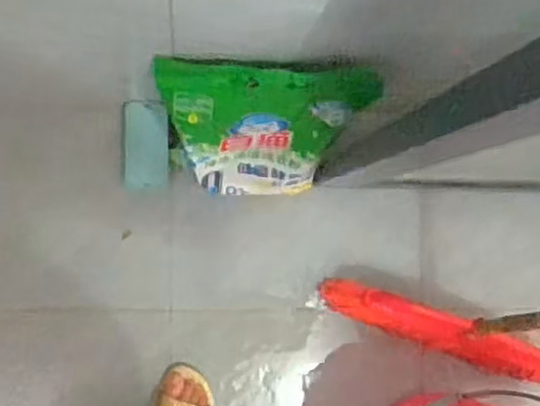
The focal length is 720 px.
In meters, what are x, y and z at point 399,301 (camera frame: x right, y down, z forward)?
(0.186, 0.142, 1.039)

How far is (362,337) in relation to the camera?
1203 millimetres

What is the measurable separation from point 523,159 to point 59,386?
841 mm

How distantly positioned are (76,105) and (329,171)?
403 millimetres

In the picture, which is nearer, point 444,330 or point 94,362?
point 444,330

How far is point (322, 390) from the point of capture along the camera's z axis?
48.05 inches

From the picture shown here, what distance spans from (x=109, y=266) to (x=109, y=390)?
0.665ft

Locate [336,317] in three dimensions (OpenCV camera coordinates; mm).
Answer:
(109, 190, 1196)

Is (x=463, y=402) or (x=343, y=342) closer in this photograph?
(x=463, y=402)

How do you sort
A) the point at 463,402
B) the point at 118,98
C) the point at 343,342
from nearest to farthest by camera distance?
the point at 463,402 → the point at 118,98 → the point at 343,342

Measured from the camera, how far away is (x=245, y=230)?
115.6cm

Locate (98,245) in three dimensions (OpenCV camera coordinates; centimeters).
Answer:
(-27.7, 6.8, 114.6)

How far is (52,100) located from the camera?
1.095 m

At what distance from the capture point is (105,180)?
112.6 cm

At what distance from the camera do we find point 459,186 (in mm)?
1172

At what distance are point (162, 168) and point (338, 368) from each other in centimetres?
44.9

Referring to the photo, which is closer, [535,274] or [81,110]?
[81,110]

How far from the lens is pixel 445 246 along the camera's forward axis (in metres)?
1.206

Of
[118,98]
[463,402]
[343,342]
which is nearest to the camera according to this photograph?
[463,402]

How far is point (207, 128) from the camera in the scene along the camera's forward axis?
933 millimetres

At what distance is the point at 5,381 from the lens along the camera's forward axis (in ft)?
3.758

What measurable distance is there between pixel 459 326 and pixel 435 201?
23.8 cm

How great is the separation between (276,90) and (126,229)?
1.297 ft
